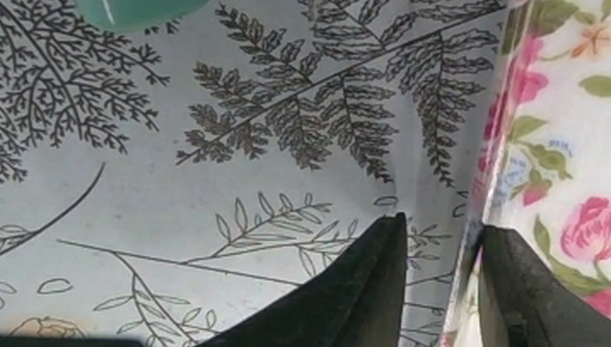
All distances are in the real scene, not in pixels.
Q: distance between the spot at pixel column 246, row 35 and the spot at pixel column 156, row 294? No need to be exact. Answer: ~67 mm
How far away from the viewer does the spot at pixel column 246, row 35 sit? No need to be exact. Answer: ~128 mm
Tell me if the spot at pixel column 43, row 194 is beyond 250 mm from the camera. Answer: No
From this vantage point, how far off is the spot at pixel column 156, row 294? No need to be exact. Answer: ~168 mm
Next, the distance between the spot at pixel column 528, row 258 and the spot at pixel column 202, row 21. No need to be exact. Answer: ~66 mm
